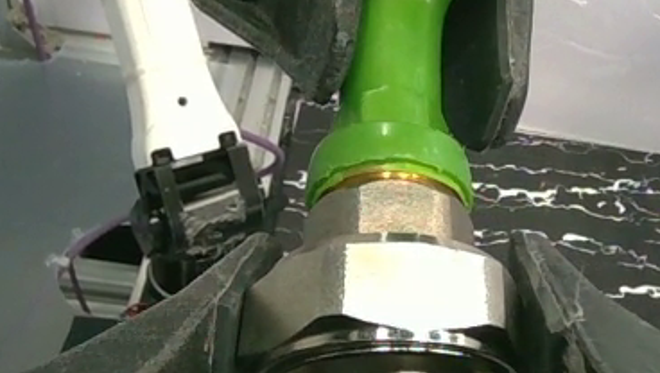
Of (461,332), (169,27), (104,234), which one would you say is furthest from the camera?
(104,234)

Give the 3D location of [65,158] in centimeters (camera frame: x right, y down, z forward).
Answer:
(-23.3, -2.6, 73.2)

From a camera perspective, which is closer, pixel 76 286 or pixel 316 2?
pixel 316 2

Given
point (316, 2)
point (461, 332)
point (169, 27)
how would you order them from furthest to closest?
point (169, 27) > point (316, 2) > point (461, 332)

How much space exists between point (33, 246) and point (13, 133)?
0.460 feet

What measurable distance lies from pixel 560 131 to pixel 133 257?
1.531 feet

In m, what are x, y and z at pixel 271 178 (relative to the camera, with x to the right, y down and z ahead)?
(-0.052, -0.008, 0.738)

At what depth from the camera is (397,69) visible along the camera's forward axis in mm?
132

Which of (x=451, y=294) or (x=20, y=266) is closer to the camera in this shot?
(x=451, y=294)

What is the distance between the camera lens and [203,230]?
53.8 cm

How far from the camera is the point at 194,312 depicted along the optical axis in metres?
0.102

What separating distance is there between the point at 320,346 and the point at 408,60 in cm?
5.4

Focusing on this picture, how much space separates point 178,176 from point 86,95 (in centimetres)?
30.5

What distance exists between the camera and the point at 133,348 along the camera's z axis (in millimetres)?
90

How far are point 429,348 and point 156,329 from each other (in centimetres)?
3.4

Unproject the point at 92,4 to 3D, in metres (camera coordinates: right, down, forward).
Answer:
(-0.237, -0.184, 0.815)

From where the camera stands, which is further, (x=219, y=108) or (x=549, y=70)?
(x=549, y=70)

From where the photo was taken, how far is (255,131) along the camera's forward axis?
78.8 cm

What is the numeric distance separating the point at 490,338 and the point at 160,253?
0.478 metres

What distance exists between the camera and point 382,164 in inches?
4.72

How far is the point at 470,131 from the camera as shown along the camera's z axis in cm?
14.1

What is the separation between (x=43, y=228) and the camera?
2.207 feet

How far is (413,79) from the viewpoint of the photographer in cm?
13.2
